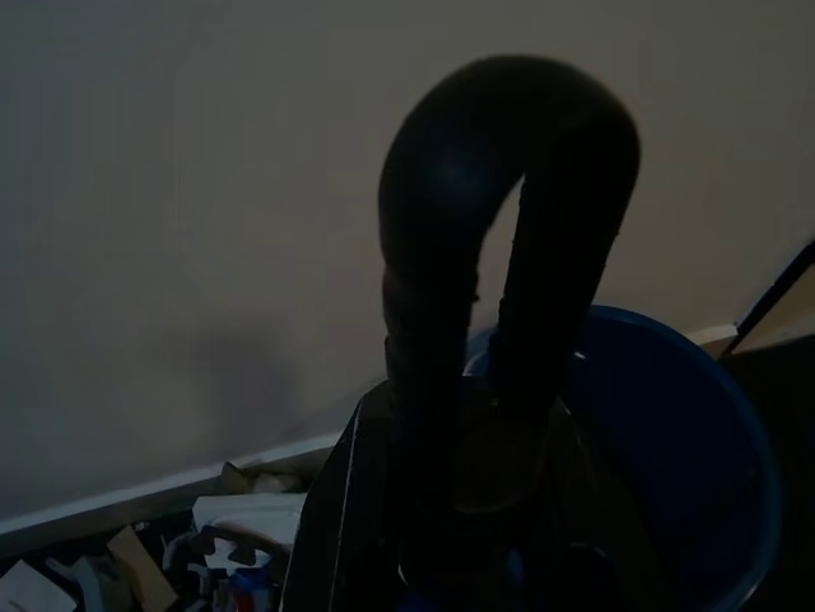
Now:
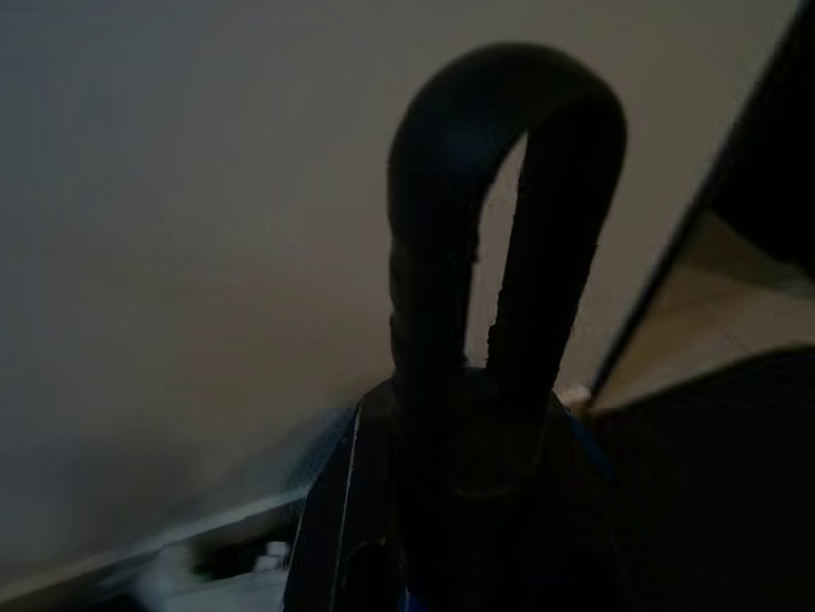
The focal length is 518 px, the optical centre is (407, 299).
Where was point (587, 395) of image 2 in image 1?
[734, 335]
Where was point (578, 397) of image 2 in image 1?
[722, 337]
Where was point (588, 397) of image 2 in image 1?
[735, 336]
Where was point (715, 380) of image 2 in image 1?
out of view
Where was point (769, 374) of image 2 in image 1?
out of view
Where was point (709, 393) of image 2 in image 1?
out of view
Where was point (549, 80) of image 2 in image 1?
on the gripper
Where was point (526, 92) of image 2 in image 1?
on the gripper
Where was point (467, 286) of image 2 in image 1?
on the gripper
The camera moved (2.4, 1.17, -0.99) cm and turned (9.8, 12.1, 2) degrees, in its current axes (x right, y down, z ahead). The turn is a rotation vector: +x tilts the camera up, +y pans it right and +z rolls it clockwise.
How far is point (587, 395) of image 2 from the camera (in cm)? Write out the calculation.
Same point in image 1: (734, 335)
Lens distortion: small
Corrected for the turn = (734, 335) rotated by (-9.8, -12.1, -2) degrees = (605, 409)
Parallax in x = 605 − 587 = 18 px
Pixels from centre = 605 − 407 = 198 px
Depth = (focal length × move right − pixels from centre × move ahead) ÷ parallax = (518 × 2.4 − 198 × (-0.99)) ÷ 18 = (1243.2 − (-196.02)) ÷ 18 = 1439.22 ÷ 18 = 80.0 cm
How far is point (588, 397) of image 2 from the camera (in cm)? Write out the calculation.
Same point in image 1: (735, 336)
Lens distortion: small
Corrected for the turn = (735, 336) rotated by (-9.8, -12.1, -2) degrees = (606, 410)
Parallax in x = 606 − 588 = 18 px
Pixels from centre = 606 − 407 = 199 px
Depth = (focal length × move right − pixels from centre × move ahead) ÷ parallax = (518 × 2.4 − 199 × (-0.99)) ÷ 18 = (1243.2 − (-197.01)) ÷ 18 = 1440.21 ÷ 18 = 80.0 cm
